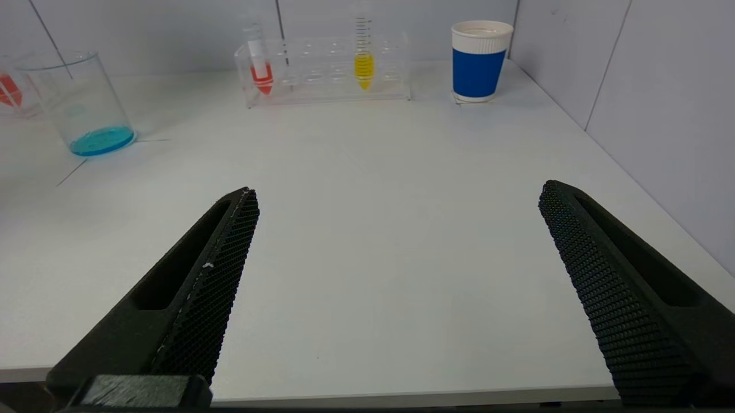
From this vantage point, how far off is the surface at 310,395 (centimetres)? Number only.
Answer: 21
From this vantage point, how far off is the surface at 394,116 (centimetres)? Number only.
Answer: 50
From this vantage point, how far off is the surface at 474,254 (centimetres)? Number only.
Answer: 30
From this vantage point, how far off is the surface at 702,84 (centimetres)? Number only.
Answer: 28
